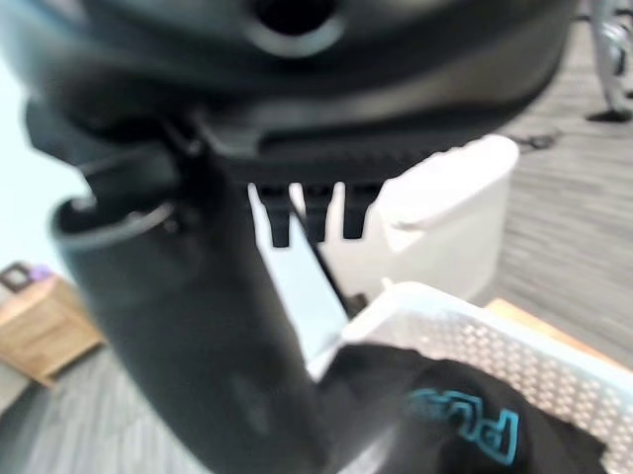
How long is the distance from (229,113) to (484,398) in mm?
290

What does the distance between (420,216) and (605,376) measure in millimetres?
511

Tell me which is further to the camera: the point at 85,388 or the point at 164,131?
the point at 85,388

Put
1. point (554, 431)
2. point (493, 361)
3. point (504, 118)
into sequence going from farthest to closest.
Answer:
point (493, 361) → point (554, 431) → point (504, 118)

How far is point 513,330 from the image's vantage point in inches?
10.31

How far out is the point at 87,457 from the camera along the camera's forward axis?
3.691ft

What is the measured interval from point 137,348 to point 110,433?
150.1 centimetres

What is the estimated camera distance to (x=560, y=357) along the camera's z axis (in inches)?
9.18

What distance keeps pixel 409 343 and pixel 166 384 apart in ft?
1.128

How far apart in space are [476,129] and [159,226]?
78 millimetres

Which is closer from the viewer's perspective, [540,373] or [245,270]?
[245,270]

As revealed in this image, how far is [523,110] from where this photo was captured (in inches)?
3.28

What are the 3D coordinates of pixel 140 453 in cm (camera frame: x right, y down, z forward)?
(-60.6, 72.1, 103.7)

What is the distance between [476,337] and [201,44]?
33.1 centimetres

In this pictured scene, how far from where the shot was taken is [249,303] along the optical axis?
0.085m

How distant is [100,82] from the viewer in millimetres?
56

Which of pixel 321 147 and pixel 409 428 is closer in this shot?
pixel 321 147

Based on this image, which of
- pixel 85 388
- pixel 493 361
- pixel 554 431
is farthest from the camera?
pixel 85 388

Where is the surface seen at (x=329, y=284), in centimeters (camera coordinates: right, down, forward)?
(1.5, 4.1, 31.8)

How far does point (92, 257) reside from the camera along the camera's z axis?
2.71 inches

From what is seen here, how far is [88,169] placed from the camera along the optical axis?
70mm

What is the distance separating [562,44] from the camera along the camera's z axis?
7.2 centimetres

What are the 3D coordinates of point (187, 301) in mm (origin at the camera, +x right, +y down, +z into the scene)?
(-32, 14, 76)
